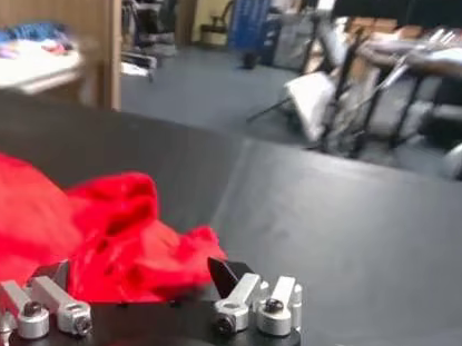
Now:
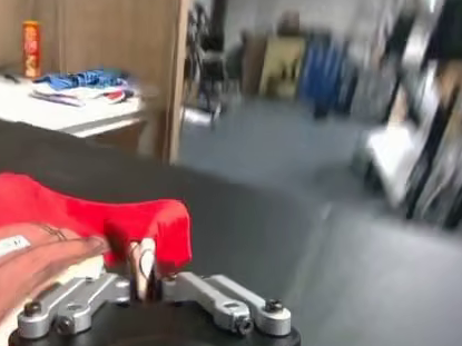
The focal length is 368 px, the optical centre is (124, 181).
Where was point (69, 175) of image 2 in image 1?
[17, 125]
